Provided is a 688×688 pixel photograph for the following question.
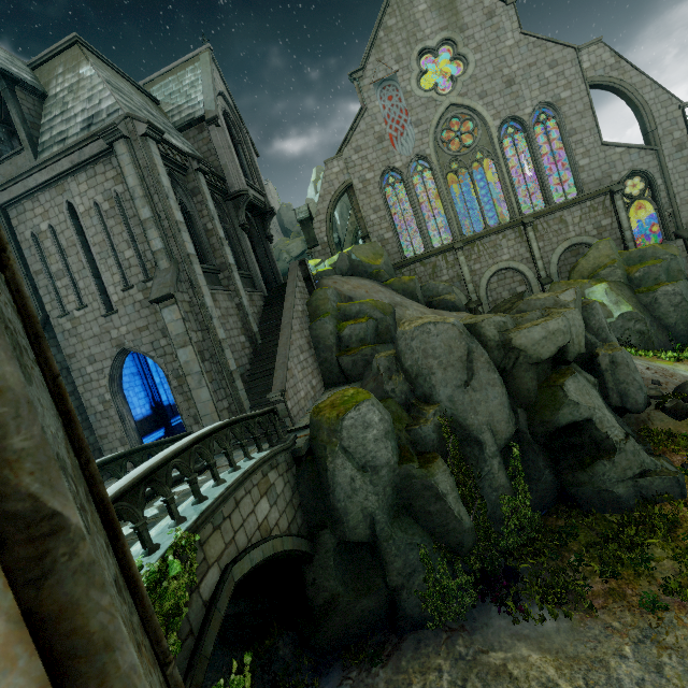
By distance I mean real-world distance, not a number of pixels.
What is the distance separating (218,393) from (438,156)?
2324 cm

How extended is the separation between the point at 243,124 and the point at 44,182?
1307cm

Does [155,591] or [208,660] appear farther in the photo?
[208,660]

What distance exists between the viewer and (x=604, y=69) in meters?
22.7

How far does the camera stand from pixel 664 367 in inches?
663

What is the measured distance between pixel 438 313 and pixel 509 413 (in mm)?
9290

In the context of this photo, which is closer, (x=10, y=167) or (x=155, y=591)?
(x=155, y=591)

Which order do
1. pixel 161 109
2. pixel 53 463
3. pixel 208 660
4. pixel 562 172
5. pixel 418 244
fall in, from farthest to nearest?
1. pixel 418 244
2. pixel 562 172
3. pixel 161 109
4. pixel 208 660
5. pixel 53 463

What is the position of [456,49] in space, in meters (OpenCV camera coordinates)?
(7.95, -20.82, 24.36)

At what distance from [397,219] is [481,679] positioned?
54.4 meters

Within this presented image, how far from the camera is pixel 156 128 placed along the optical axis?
42.0 feet

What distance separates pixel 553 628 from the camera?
29.5 feet

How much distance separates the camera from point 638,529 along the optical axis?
34.1 ft

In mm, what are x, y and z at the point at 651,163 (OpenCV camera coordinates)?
(20606, -12047, 23016)

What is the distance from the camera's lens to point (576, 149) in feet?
77.7

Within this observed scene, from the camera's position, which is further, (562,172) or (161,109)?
(562,172)

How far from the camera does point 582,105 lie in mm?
23297

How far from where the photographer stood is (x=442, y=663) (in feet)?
29.5

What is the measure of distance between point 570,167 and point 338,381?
22.5 meters

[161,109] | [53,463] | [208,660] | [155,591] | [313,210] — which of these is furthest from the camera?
[313,210]

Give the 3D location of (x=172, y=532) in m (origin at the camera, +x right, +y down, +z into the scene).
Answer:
(-2.82, 3.11, 5.66)

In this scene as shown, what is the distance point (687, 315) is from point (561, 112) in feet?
50.6

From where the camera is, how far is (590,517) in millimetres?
11359
